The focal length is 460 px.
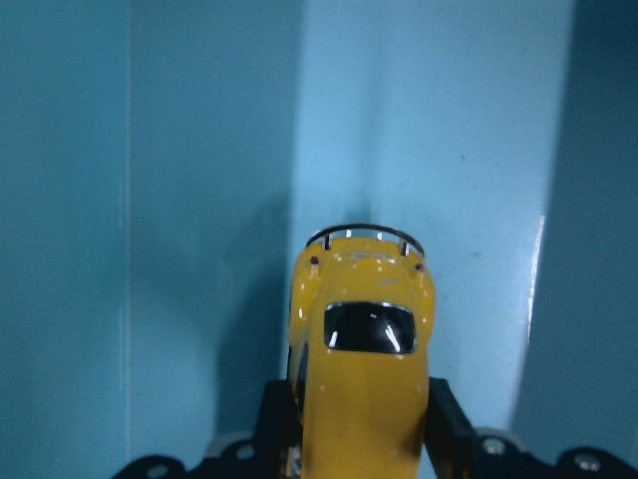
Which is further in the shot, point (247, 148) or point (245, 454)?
point (247, 148)

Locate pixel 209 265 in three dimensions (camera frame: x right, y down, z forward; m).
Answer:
(-0.043, 0.011, 0.173)

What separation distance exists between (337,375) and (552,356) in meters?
0.112

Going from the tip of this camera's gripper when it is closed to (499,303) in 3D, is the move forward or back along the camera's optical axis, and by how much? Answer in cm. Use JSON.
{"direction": "forward", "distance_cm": 2.4}

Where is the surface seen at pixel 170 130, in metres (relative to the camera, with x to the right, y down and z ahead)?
(-0.055, -0.038, 0.163)

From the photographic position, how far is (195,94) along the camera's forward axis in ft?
0.532

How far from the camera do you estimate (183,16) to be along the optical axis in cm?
15.7

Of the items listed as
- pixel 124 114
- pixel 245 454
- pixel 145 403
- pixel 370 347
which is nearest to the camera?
pixel 245 454

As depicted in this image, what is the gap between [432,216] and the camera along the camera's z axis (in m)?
0.176

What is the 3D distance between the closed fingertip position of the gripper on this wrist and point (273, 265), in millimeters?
60

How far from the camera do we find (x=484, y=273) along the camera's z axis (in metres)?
0.182

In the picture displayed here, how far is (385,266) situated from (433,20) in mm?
90

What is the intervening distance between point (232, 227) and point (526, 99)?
0.390 feet

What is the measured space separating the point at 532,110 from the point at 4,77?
0.540ft

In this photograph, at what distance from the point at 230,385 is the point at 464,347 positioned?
0.095 metres

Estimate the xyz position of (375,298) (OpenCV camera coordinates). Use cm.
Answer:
(1.5, 1.8, 13.5)

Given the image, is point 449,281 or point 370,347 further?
point 449,281

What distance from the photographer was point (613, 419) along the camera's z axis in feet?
0.646

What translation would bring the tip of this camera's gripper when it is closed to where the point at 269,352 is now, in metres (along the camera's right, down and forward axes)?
(-0.032, -0.014, 0.021)

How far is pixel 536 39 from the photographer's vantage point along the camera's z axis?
167 mm

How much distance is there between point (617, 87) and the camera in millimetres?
171

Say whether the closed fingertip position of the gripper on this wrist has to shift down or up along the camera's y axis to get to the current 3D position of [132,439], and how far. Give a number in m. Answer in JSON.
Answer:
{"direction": "down", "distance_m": 0.021}

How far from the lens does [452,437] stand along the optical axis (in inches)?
4.51

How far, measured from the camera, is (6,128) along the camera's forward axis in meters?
0.104

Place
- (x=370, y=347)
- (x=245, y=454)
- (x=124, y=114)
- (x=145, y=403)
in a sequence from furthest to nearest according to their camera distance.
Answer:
1. (x=145, y=403)
2. (x=124, y=114)
3. (x=370, y=347)
4. (x=245, y=454)

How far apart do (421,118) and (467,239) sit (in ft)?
0.163

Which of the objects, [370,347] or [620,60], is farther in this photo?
[620,60]
